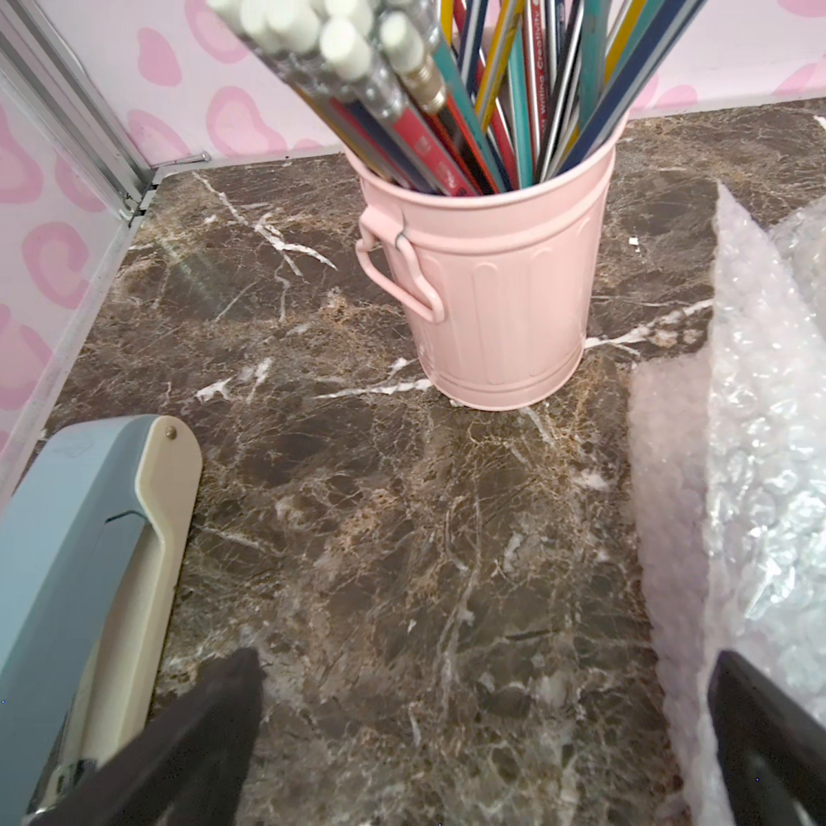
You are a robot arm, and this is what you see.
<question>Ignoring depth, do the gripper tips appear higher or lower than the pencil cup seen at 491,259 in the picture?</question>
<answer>lower</answer>
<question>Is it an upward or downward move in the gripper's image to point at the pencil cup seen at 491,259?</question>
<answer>up</answer>
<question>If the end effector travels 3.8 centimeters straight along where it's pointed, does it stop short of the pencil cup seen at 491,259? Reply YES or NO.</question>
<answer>YES</answer>
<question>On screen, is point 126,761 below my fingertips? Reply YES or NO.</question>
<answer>YES</answer>
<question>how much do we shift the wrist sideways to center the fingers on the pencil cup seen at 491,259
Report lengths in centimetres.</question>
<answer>0.3 centimeters to the right</answer>
